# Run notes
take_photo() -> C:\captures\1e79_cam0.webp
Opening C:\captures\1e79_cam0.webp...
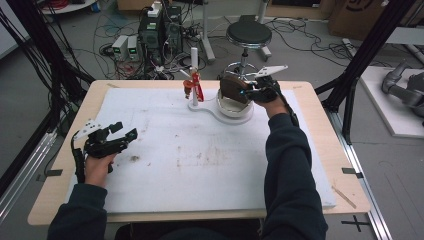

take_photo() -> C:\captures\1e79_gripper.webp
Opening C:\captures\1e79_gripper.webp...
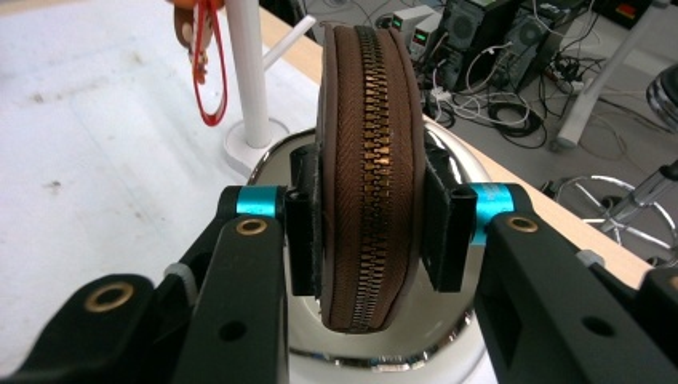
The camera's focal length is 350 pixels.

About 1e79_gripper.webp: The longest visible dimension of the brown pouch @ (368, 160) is 10 cm.
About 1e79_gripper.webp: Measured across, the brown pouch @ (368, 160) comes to 3 cm.
